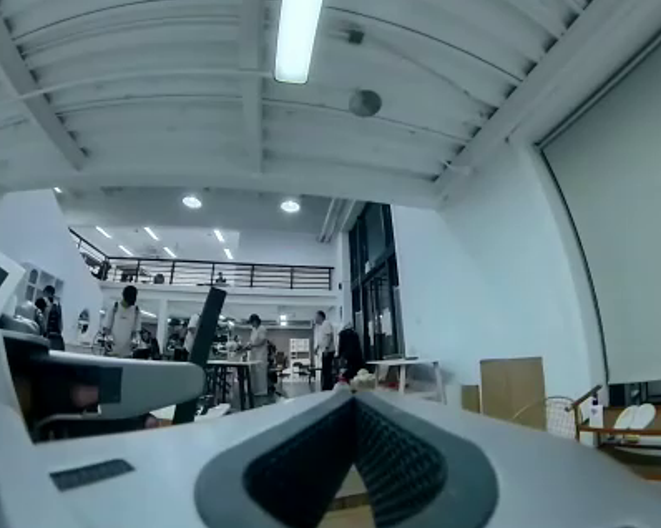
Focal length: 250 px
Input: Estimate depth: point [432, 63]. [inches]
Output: 53.5 in or so.
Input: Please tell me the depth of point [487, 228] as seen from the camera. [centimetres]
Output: 192.5 cm.
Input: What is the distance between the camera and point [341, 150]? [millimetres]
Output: Its depth is about 2224 mm.
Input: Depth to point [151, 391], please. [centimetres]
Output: That's 11.7 cm.
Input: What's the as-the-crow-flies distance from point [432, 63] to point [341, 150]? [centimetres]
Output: I get 109.0 cm.
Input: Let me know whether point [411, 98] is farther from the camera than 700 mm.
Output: Yes.
